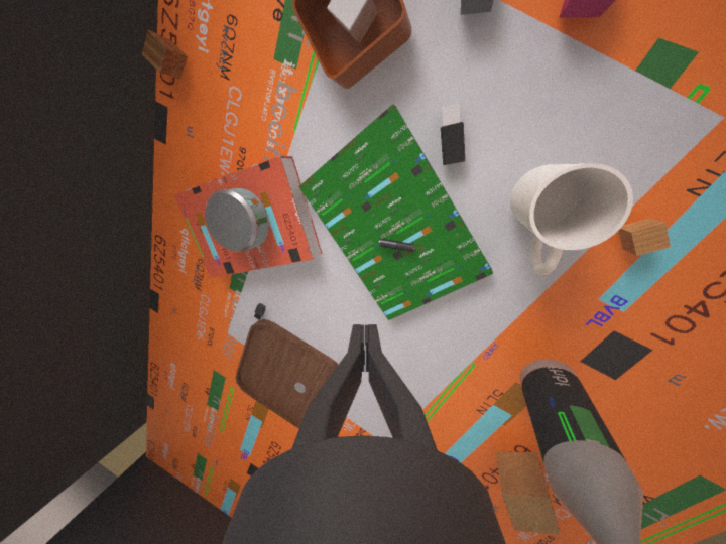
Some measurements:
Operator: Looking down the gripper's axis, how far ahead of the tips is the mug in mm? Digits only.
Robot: 146
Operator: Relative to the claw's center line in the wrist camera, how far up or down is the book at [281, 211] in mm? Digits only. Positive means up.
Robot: 44
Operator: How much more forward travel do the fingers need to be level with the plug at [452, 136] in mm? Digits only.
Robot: 175
